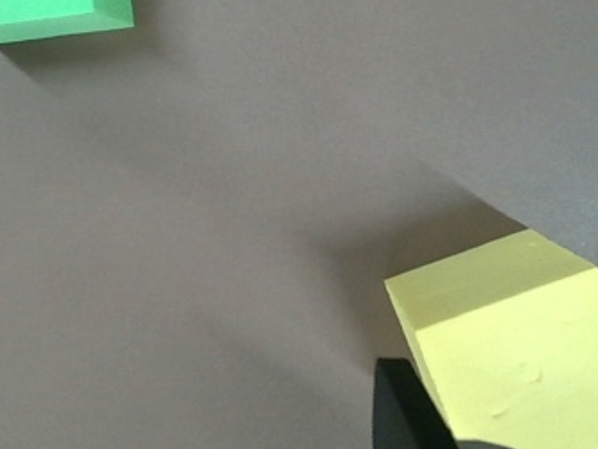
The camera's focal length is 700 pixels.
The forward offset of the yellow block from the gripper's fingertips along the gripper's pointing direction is 60 mm.
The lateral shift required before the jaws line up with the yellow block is 107 mm right.
